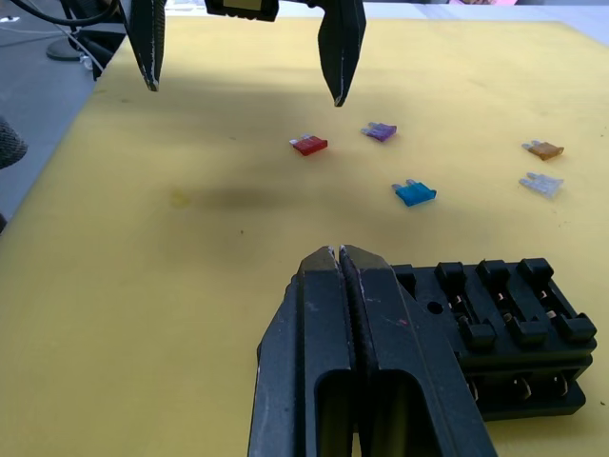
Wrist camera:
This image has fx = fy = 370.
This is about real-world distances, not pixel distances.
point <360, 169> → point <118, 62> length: 24.2 centimeters.
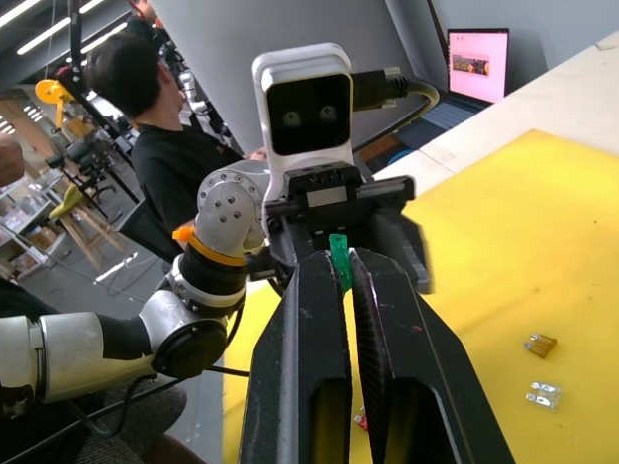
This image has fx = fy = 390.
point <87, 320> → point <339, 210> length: 26.0 centimeters.
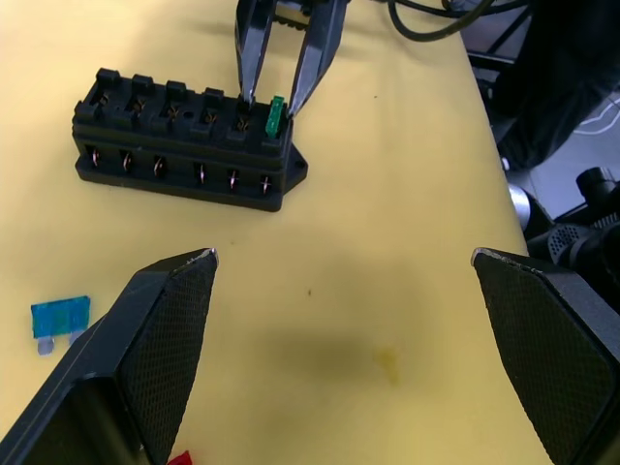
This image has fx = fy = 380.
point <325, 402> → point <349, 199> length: 9.7 centimeters.
